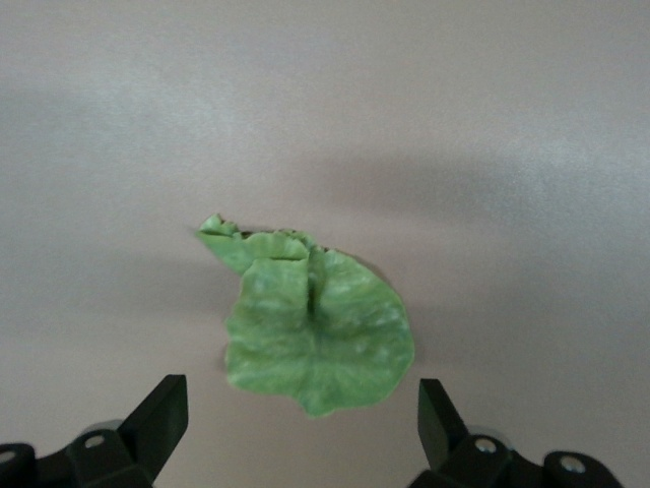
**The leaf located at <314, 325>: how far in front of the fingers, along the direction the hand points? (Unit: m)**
Roughly 0.069 m ahead of the tips.

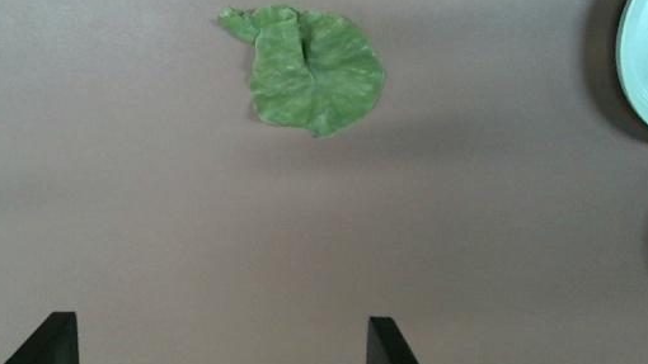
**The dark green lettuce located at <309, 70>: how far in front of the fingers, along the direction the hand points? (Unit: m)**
Roughly 0.263 m ahead of the tips.

